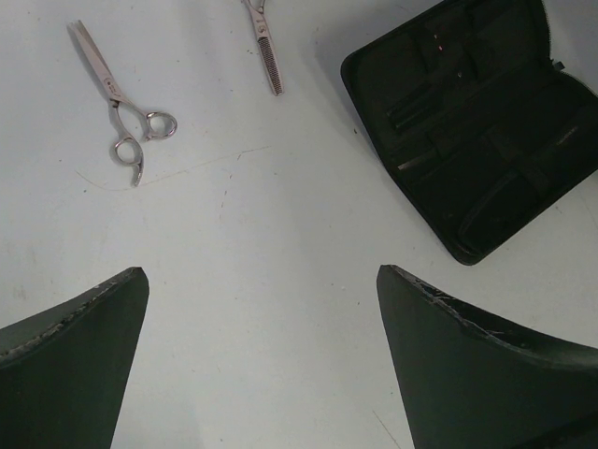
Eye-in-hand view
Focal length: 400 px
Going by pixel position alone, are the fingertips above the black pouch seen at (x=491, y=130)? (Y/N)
N.

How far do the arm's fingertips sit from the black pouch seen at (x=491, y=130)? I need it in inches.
Around 13.0 inches to the black pouch seen at (x=491, y=130).

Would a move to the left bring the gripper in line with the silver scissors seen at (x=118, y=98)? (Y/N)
Y

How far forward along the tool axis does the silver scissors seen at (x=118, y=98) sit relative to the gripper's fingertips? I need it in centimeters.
The silver scissors seen at (x=118, y=98): 23.2 centimeters.

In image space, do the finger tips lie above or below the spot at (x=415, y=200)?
In the photo, the finger tips are below the spot at (x=415, y=200).

